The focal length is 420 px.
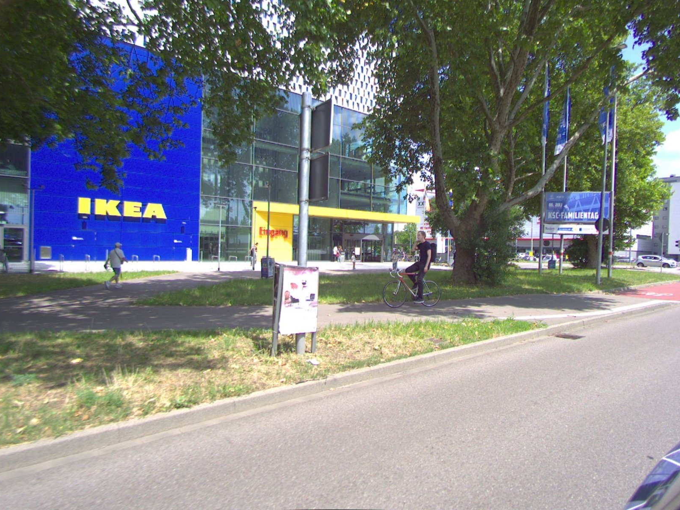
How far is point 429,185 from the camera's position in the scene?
1825 centimetres

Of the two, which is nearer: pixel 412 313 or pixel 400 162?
pixel 412 313

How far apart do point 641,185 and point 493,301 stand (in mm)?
30495

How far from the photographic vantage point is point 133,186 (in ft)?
99.7

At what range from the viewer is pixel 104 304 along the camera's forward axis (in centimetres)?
1117

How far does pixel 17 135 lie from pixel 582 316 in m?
20.8

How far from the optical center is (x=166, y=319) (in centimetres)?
891

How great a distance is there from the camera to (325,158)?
18.3ft

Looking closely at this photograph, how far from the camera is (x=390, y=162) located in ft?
55.5

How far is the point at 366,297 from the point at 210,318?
4.65 meters

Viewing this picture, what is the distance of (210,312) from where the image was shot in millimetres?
9908

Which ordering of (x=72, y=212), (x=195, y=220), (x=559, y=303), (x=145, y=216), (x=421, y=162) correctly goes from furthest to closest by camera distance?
(x=195, y=220), (x=145, y=216), (x=72, y=212), (x=421, y=162), (x=559, y=303)

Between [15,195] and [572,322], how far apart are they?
31.0 metres

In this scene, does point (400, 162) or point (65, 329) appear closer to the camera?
point (65, 329)

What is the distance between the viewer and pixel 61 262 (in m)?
27.5

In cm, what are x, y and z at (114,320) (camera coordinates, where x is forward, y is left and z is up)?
(875, 467, -131)

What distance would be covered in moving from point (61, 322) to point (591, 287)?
55.9 feet

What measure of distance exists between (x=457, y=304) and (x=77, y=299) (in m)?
10.8

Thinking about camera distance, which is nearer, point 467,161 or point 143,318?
point 143,318

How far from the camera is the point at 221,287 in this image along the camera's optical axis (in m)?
16.2

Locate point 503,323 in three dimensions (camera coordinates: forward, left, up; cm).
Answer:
(830, -320, -128)

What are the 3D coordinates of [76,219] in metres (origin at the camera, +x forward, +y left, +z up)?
(28.25, 17.76, 2.27)

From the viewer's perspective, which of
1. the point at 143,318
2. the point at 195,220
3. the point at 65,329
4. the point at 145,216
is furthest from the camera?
the point at 195,220
